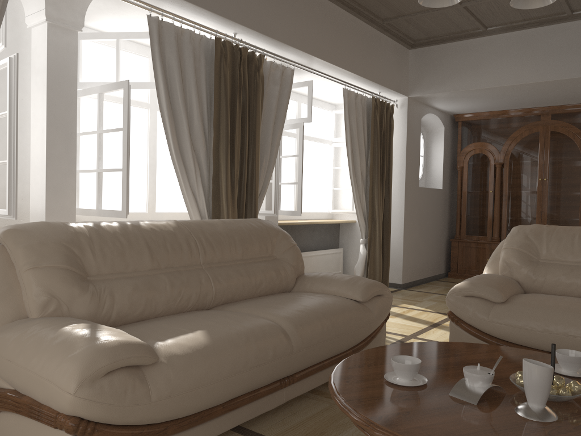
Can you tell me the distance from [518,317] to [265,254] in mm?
1513

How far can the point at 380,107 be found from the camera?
5.68 m

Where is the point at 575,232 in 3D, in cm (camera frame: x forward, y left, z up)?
(335, -190, -10)

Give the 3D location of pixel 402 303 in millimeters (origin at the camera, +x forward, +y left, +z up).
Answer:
(5184, -1154, -880)

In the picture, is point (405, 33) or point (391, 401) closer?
point (391, 401)

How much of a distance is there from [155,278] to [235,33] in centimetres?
227

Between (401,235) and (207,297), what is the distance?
3905 mm

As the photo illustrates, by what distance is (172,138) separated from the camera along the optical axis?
136 inches

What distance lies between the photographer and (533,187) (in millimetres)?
6490

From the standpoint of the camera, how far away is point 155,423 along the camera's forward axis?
1.75 metres

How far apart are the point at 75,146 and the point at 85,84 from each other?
0.69 metres

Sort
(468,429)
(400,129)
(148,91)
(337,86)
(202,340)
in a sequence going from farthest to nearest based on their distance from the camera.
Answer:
(400,129) → (337,86) → (148,91) → (202,340) → (468,429)

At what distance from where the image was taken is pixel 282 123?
437 cm

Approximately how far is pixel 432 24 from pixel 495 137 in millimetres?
2198

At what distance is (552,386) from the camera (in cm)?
167

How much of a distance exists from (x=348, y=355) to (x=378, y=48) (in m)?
3.71

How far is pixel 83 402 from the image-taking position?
148 centimetres

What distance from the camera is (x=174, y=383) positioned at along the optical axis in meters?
1.75

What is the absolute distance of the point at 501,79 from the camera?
534cm

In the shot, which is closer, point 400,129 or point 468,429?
point 468,429

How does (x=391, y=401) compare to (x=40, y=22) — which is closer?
(x=391, y=401)

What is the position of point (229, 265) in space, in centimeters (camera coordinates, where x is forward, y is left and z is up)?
(280, 34, -27)

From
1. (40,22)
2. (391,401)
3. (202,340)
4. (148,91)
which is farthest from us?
(148,91)
